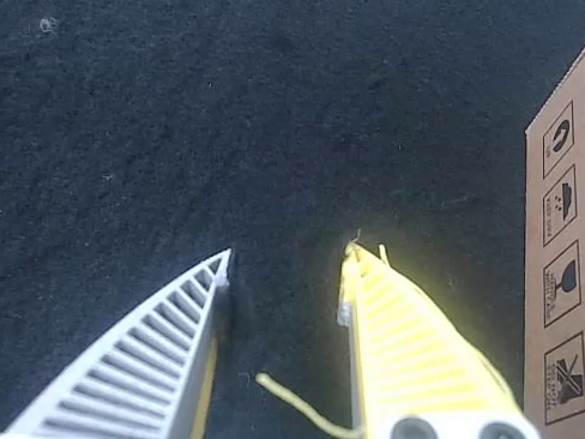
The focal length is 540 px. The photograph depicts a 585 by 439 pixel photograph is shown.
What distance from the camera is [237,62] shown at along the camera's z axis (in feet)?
0.77

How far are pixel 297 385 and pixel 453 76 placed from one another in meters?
0.15

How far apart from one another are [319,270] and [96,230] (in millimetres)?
76

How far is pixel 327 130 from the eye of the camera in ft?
0.70

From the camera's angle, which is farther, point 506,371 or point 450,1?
point 450,1

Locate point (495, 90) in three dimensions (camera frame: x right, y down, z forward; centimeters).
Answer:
(8.8, -5.6, 23.0)

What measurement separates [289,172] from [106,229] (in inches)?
2.63

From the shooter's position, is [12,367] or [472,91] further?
[472,91]

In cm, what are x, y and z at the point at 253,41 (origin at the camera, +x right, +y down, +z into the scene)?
(-1.8, -8.0, 24.2)

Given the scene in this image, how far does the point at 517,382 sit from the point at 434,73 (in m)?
0.13

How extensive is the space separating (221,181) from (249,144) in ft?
0.07

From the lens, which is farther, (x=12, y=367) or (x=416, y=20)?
(x=416, y=20)

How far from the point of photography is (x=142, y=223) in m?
0.19

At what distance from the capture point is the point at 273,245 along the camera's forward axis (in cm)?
18.4

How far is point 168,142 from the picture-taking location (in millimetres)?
207

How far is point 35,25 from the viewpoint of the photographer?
24.1 centimetres

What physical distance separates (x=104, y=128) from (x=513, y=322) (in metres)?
0.16

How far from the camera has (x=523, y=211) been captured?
0.20 metres

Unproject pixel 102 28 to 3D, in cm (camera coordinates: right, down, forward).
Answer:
(-8.5, -8.5, 24.2)

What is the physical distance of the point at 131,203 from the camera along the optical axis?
0.19m

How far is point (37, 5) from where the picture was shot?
24.9 centimetres
